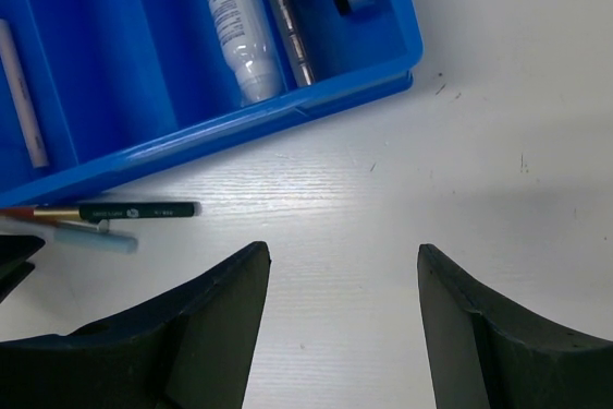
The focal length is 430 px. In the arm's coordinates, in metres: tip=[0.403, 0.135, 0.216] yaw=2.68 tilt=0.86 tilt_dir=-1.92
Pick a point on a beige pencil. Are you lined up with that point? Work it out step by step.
Beige pencil: at (35, 132)
Spot straight below the gripper: (386, 216)
Error right in the image: about -0.296 m
Error up in the image: about 0.070 m
Image right, in the arm's axes = (cos(yaw), sin(yaw)) = (cos(2.68), sin(2.68)) = (-0.895, 0.445)
Image up, in the arm's axes = (-sin(yaw), cos(yaw)) = (-0.445, -0.895)
Move = error right * image right + error up * image up = -0.296 * (-0.895, 0.445) + 0.070 * (-0.445, -0.895) = (0.234, -0.194) m
Target = tip + move = (0.403, 0.135) + (0.234, -0.194) = (0.637, -0.059) m
Length of the move = sqrt(0.234^2 + (-0.194)^2) = 0.304 m
Lined up (within 0.02 m)? 0.304 >= 0.02, so no
